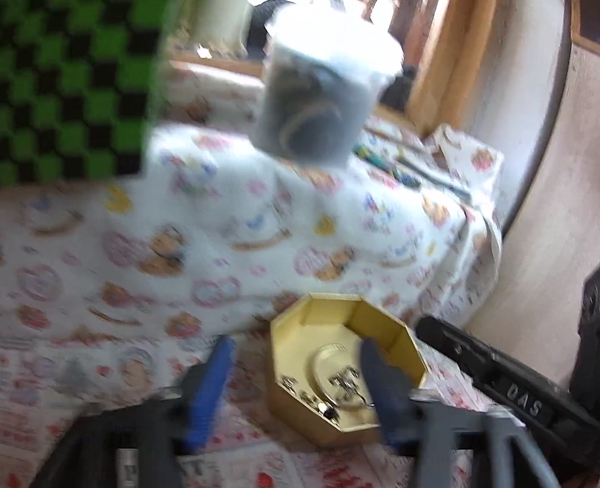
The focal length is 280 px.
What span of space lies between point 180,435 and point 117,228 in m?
0.12

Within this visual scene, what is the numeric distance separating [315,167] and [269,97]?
5.8 cm

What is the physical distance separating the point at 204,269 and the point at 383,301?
0.20 metres

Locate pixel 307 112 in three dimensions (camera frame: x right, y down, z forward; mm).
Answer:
(5, -83, 158)

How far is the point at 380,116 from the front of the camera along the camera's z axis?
0.32 m

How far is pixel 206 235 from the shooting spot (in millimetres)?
158

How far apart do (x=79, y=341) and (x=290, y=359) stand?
177 millimetres

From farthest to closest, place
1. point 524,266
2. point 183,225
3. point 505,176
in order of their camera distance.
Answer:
point 505,176 → point 524,266 → point 183,225

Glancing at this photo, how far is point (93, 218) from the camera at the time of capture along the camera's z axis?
119 millimetres

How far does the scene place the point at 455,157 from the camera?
321 millimetres

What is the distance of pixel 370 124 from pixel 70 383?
0.37 meters

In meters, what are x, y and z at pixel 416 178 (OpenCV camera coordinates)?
(0.108, -0.063, 0.234)

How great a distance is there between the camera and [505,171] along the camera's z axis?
29.7 centimetres

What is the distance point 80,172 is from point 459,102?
0.44m

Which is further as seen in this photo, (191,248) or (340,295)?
(340,295)

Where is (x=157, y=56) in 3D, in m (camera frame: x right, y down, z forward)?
(-0.052, -0.073, 0.076)

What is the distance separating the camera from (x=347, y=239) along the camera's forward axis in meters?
0.20

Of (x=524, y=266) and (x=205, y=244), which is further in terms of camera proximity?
(x=524, y=266)

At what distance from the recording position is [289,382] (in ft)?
0.62

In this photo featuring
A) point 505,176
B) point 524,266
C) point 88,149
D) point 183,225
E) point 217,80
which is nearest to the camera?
point 88,149

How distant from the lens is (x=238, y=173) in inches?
5.71

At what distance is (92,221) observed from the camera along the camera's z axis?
11.9 cm

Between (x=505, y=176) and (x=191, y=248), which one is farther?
(x=505, y=176)
